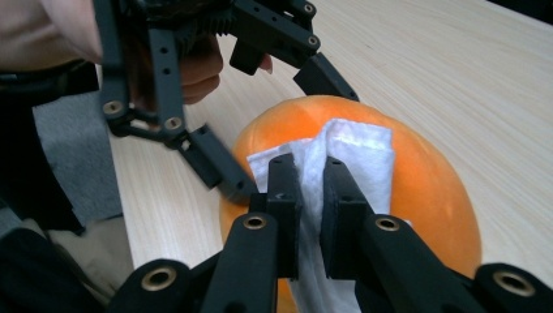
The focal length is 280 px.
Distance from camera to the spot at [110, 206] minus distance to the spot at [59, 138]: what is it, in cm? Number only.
-23.4
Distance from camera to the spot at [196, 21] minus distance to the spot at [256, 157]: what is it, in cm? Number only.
3.1
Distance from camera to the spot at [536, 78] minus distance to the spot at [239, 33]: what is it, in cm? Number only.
17.2
